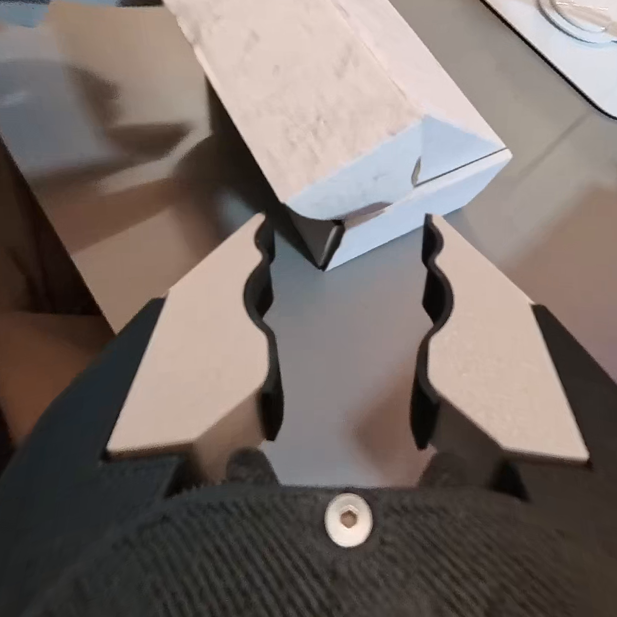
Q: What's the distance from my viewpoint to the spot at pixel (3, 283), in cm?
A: around 28.0 cm
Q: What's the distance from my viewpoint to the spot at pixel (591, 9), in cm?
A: around 30.5 cm
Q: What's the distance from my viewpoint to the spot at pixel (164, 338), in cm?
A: around 8.7 cm
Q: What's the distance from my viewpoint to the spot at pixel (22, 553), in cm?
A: around 6.0 cm
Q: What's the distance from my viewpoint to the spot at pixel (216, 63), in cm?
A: around 12.8 cm
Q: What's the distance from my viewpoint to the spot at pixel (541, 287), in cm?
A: around 22.6 cm
